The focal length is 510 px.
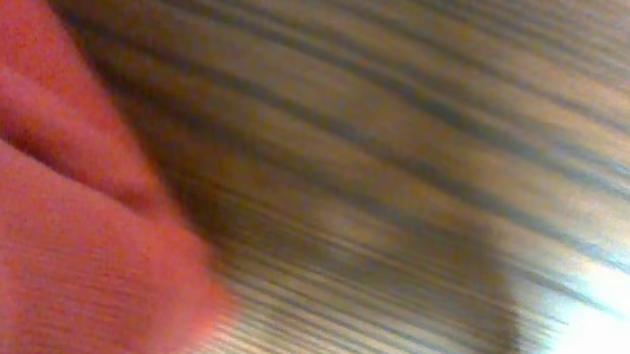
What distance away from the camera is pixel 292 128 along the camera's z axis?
9.8 cm

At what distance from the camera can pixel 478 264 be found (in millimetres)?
95

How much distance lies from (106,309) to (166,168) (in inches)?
1.14

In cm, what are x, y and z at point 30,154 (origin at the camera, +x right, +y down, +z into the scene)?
(-5.0, -0.4, 9.3)

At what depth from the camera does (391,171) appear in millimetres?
95

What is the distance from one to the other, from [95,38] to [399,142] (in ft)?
0.20

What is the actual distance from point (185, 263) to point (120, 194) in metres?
0.02

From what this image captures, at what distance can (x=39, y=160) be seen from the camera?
94 millimetres

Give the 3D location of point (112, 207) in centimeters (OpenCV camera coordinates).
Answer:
(-3.6, 0.6, 9.3)

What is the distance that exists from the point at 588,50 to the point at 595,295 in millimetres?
46

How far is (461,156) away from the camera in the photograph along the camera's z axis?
0.303 ft

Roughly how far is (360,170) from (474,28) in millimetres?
33

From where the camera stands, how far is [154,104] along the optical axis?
10.2 centimetres

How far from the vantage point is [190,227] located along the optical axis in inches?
4.11

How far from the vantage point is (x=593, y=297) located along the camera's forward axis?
0.299ft

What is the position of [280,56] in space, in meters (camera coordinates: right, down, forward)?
(-0.006, -0.022, 0.096)

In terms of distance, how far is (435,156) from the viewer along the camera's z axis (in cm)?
9.3

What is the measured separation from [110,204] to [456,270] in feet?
0.21
